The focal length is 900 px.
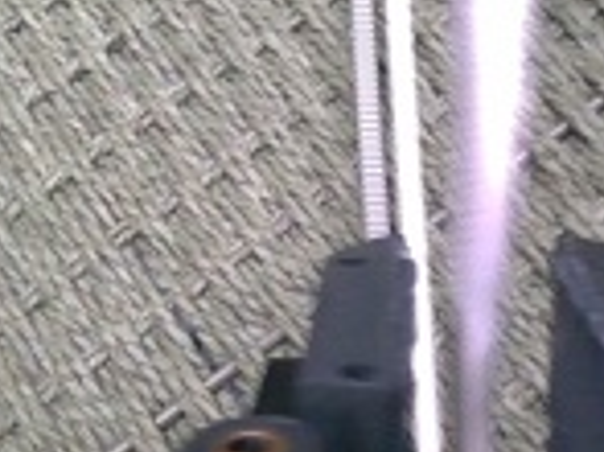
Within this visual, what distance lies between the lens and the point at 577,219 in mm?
206

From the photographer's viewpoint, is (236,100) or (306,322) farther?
(236,100)

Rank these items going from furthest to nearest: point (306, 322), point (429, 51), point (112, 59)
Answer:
1. point (112, 59)
2. point (429, 51)
3. point (306, 322)

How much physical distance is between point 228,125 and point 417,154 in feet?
0.164

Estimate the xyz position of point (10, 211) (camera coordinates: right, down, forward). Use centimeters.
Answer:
(-7.3, -0.3, 24.1)

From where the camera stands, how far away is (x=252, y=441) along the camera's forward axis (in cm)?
7.5

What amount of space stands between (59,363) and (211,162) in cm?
6.2

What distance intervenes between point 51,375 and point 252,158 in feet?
0.237

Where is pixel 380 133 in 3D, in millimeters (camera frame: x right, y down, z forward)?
(20, -23, 227)

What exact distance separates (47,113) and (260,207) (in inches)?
2.72

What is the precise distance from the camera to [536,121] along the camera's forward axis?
0.220 meters

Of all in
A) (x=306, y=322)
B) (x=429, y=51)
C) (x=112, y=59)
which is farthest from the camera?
(x=112, y=59)

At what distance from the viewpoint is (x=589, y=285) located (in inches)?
3.73

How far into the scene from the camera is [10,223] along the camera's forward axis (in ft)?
0.788

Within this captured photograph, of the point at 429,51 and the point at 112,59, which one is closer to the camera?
the point at 429,51

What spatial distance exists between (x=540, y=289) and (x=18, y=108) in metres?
0.147

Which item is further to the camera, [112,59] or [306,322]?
[112,59]

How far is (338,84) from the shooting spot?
0.237m

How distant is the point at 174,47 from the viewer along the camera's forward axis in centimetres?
25.3

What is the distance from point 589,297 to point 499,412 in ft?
0.344

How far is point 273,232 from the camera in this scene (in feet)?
0.729

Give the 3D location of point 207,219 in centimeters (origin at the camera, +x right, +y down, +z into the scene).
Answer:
(-2.2, -0.1, 22.8)

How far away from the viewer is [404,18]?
242mm
